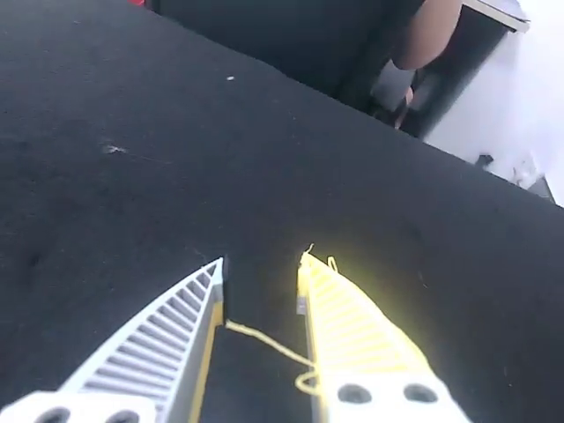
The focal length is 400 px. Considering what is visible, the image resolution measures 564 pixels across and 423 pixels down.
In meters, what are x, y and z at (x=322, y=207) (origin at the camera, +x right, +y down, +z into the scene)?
(0.038, 0.000, 0.300)

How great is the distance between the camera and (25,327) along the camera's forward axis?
181 mm

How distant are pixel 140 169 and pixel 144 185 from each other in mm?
15

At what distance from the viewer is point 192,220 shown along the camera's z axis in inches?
9.97

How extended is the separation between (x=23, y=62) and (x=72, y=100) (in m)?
0.056

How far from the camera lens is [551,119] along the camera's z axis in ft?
4.996

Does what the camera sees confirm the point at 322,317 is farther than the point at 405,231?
No

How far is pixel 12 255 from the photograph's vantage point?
0.202 meters

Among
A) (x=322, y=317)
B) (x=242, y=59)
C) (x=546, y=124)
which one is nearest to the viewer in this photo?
(x=322, y=317)

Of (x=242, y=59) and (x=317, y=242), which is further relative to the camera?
(x=242, y=59)

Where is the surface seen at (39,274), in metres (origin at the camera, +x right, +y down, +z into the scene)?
(-0.115, 0.033, 0.199)

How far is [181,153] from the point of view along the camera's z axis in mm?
292

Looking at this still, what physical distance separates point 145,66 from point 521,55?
1.600 meters

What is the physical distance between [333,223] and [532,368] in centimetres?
16.0

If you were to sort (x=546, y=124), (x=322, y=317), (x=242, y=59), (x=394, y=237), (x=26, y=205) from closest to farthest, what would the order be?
(x=322, y=317)
(x=26, y=205)
(x=394, y=237)
(x=242, y=59)
(x=546, y=124)

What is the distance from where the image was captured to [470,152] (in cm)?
176.5

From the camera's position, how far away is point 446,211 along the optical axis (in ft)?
1.141

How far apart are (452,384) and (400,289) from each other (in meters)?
0.063

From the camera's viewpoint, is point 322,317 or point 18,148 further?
point 18,148

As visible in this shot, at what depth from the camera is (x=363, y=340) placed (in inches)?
3.71

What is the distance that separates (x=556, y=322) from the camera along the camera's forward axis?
0.299 meters

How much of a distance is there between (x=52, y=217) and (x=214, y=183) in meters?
0.102

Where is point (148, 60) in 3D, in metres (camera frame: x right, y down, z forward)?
(-0.110, -0.132, 0.360)
